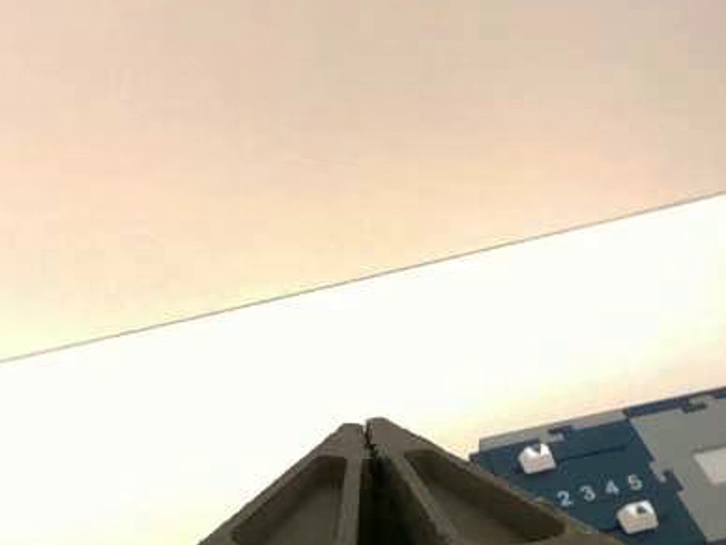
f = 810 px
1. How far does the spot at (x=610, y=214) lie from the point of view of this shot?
88.5 centimeters.
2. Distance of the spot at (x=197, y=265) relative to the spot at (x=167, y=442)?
18.3 centimeters.
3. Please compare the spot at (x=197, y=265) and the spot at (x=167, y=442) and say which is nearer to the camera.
The spot at (x=167, y=442).
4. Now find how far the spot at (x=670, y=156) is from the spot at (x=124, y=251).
56.1 centimeters.
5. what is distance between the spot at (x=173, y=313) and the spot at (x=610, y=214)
47.1 centimeters.
